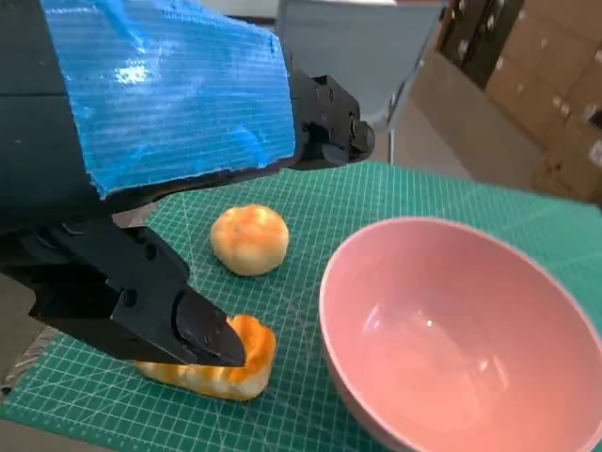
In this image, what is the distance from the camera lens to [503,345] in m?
0.313

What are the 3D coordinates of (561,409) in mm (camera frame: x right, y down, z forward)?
(178, 123, 249)

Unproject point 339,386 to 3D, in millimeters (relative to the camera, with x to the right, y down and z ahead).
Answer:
(24, 97, 226)

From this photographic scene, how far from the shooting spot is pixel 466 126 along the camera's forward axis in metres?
2.288

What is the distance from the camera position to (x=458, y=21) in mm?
2961

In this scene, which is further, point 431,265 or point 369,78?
point 369,78

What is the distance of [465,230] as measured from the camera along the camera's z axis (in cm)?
32.2

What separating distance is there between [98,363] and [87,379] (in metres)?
0.014

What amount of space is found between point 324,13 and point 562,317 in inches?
31.83

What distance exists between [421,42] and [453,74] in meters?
2.336

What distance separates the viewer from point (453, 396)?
0.969 feet

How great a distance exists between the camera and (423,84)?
2.720m

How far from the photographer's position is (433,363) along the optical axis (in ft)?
1.038

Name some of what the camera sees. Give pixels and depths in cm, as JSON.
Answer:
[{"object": "pink bowl", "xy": [461, 330], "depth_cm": 33.6}, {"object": "striped loaf", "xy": [246, 374], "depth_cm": 26.3}, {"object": "round bun", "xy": [249, 240], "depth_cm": 34.8}]

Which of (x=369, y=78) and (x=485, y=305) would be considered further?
(x=369, y=78)

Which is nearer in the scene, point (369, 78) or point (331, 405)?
point (331, 405)

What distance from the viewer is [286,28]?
86.5 cm

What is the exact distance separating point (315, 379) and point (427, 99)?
2609 millimetres
